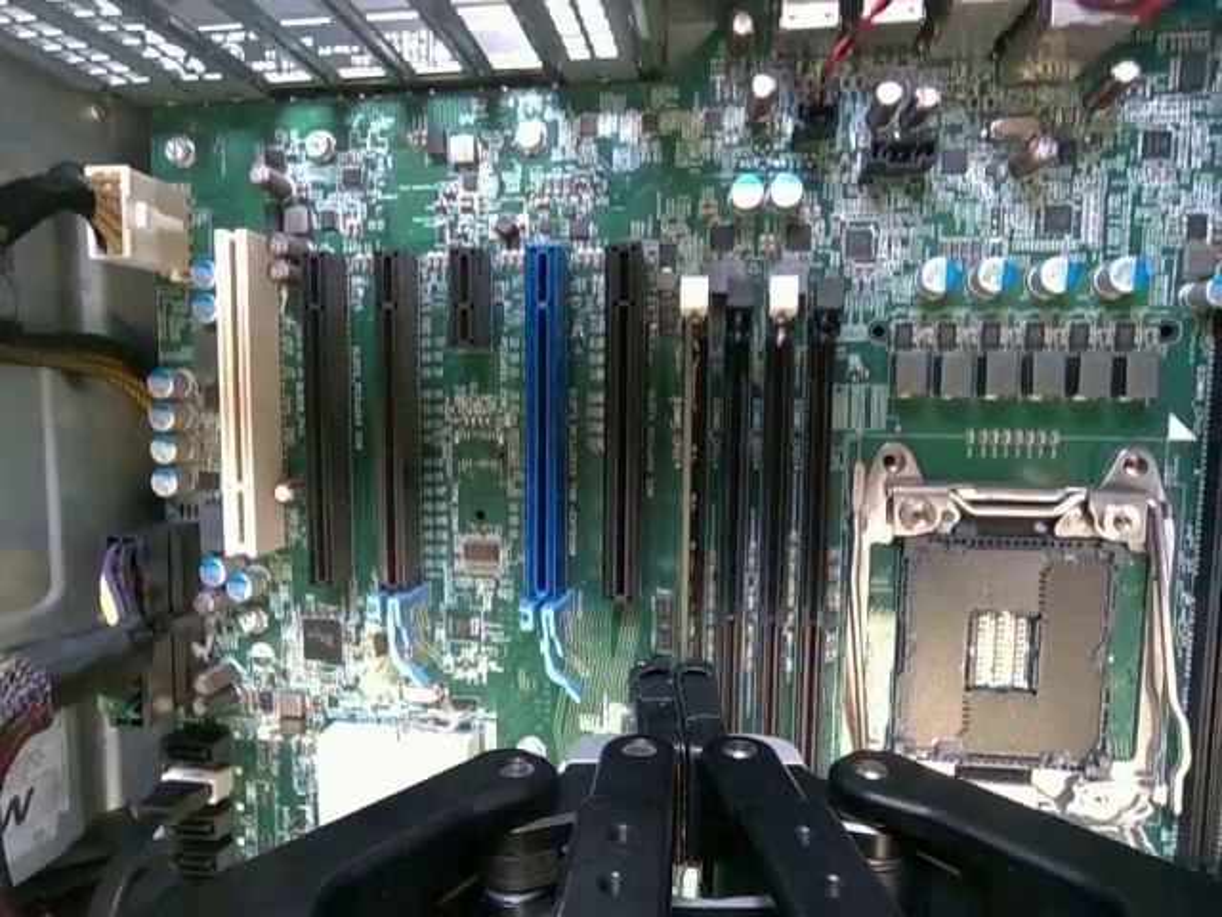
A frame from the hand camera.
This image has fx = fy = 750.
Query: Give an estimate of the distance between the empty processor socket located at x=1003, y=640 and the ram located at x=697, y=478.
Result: approx. 3.4 in
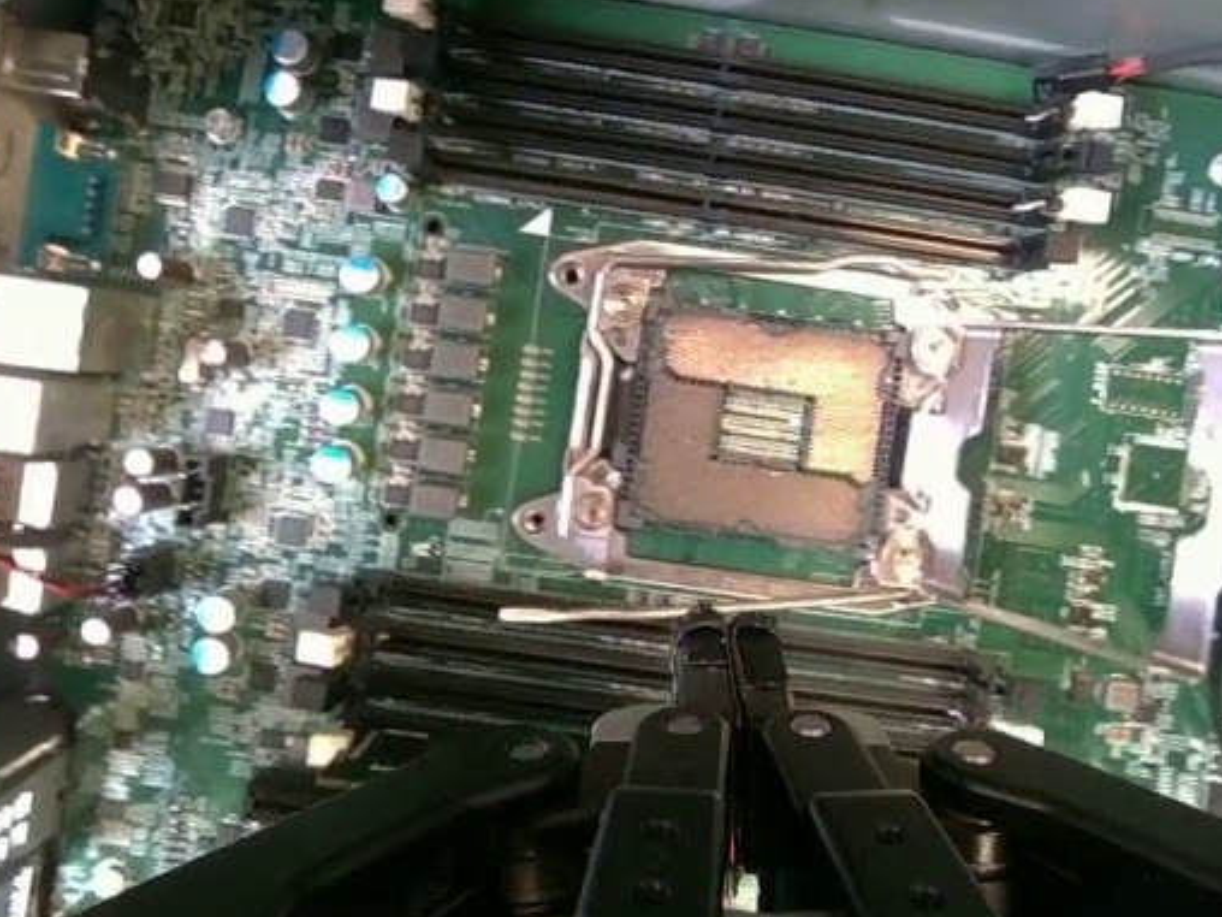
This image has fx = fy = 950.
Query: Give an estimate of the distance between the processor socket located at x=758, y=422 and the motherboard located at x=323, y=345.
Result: approx. 3.8 in
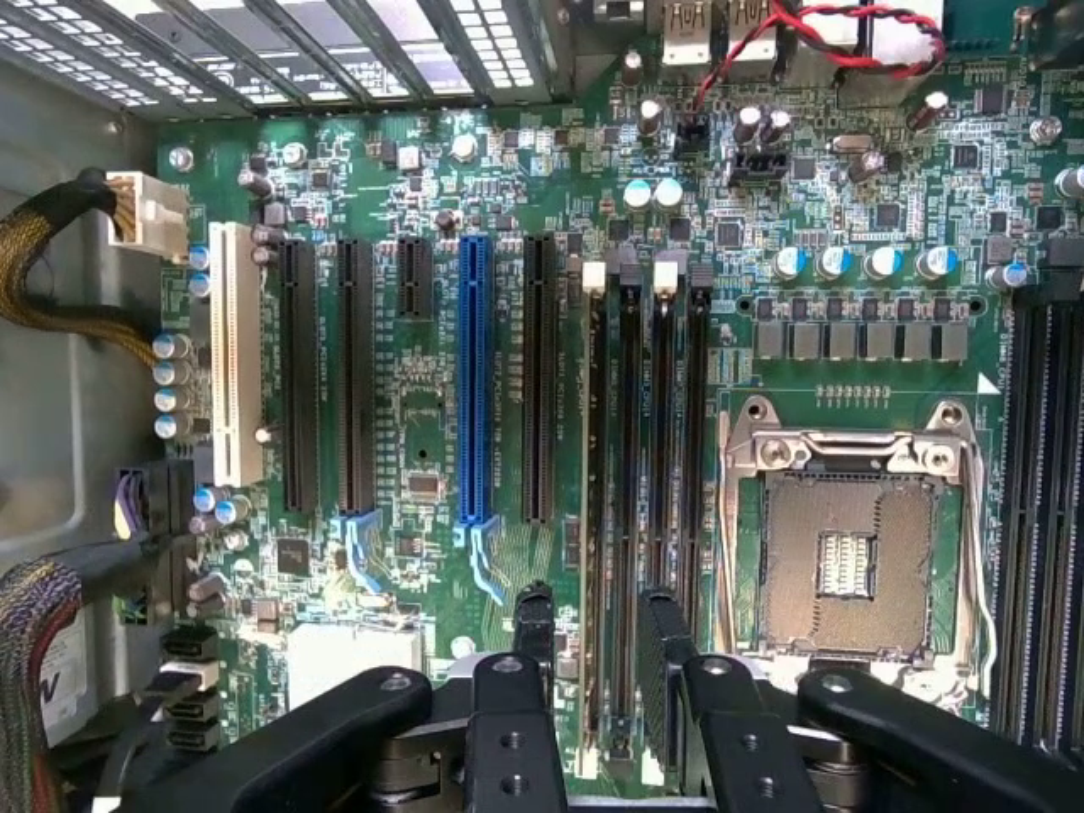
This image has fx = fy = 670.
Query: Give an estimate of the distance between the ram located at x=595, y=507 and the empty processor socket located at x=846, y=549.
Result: approx. 3.0 in
